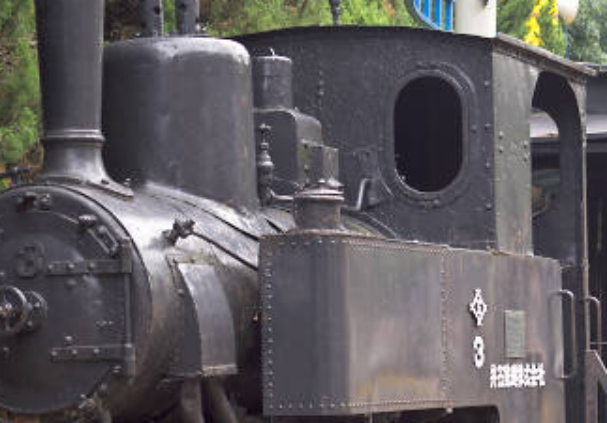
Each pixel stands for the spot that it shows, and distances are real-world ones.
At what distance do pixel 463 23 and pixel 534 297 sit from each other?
9112 millimetres

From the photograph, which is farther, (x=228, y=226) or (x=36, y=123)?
(x=36, y=123)

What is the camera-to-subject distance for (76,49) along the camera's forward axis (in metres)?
8.22

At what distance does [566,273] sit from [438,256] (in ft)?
7.45

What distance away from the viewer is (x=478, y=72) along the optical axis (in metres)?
9.91

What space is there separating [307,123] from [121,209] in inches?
73.9

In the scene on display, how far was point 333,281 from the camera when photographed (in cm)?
815

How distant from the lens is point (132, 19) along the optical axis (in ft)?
40.6

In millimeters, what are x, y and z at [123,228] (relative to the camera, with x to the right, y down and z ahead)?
(-736, 70, 7852)

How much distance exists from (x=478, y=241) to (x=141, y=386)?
252cm

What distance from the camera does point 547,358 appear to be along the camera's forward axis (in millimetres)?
10687

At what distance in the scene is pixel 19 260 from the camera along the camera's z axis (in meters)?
8.01

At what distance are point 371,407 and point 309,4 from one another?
258 inches

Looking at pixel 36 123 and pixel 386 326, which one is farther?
pixel 36 123

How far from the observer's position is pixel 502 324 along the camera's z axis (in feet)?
32.8

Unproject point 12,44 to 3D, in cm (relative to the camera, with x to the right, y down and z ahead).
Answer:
(-148, -85, 985)

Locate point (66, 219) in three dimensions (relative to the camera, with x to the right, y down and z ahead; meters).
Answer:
(-0.98, 0.03, 7.95)

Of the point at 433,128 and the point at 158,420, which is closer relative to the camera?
the point at 158,420

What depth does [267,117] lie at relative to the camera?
950 cm

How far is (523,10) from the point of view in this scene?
25.4 meters

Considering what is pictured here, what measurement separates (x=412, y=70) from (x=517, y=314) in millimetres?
1418
